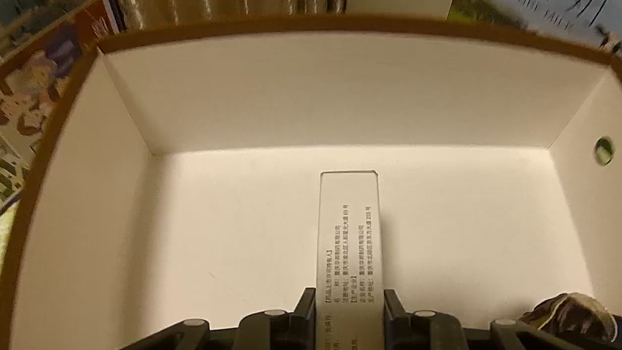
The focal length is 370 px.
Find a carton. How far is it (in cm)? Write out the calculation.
Pixel: (349, 240)
Edges: (316, 284), (382, 284)
Apparent span = 382 - 316 = 66 px
Actual span: about 2.5 cm
Distance = focal length * actual span / apparent span = 370 * 2.5 / 66 = 14.0 cm
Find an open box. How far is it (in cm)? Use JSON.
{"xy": [84, 171], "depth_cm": 16.3}
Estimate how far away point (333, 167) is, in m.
0.269
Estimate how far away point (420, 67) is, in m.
0.209
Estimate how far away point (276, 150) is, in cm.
27.2
